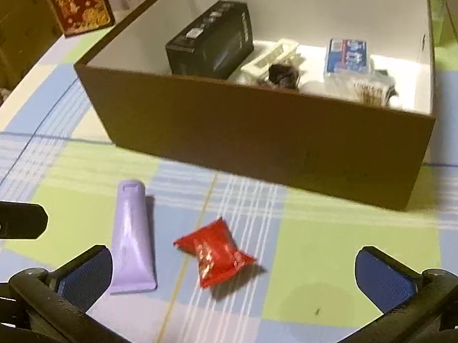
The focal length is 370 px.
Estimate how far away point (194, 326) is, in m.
0.276
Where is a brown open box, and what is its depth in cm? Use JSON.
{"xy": [260, 129], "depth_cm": 31.1}
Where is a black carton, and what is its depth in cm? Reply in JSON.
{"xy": [213, 47], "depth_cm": 43.2}
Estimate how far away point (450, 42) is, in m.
0.475
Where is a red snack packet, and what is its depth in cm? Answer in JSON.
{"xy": [216, 252], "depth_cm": 29.4}
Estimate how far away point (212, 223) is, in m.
0.319
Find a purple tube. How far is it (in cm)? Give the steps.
Pixel: (133, 237)
Opposite edges: (112, 237), (154, 237)
Apparent size = 154 - 112 = 42 px
Actual size: about 3.8 cm
Distance = focal length * actual size / apparent size = 370 * 3.8 / 42 = 33.5 cm
